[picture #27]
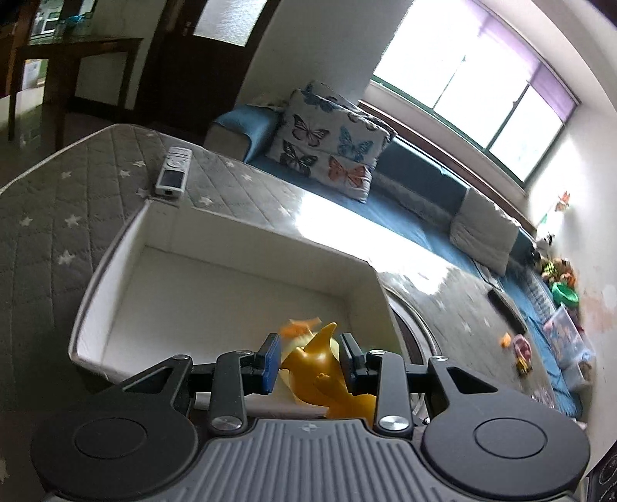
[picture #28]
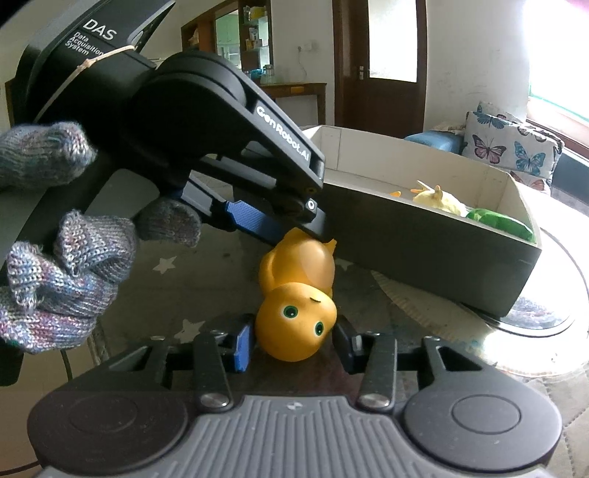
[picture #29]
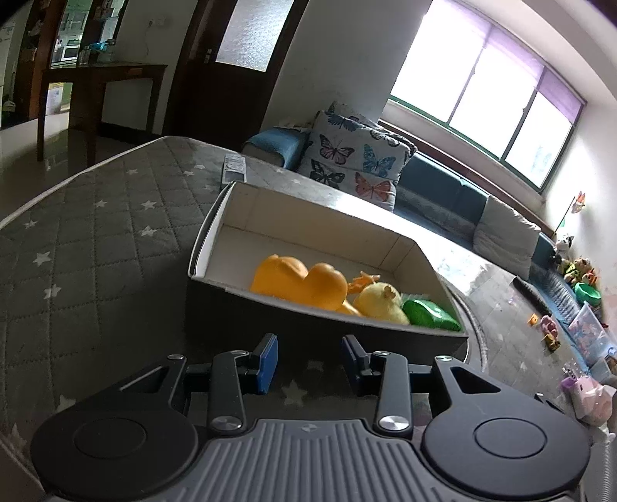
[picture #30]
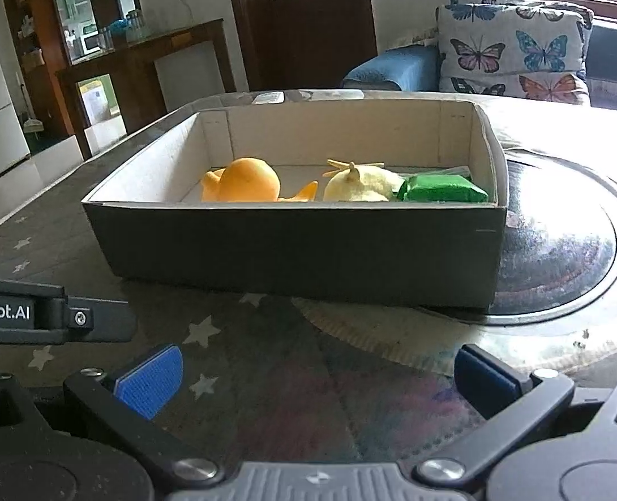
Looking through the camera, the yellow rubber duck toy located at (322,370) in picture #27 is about 145mm away.
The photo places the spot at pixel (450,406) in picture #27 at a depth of 64mm.
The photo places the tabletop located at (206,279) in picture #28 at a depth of 226mm.
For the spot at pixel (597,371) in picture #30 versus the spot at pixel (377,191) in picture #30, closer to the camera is the spot at pixel (597,371) in picture #30.
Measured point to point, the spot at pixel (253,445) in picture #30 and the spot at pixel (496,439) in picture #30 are 151mm apart.
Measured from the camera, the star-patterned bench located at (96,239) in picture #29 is 279mm away.
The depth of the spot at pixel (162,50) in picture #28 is 3111mm.
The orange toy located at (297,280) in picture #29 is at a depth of 262mm.
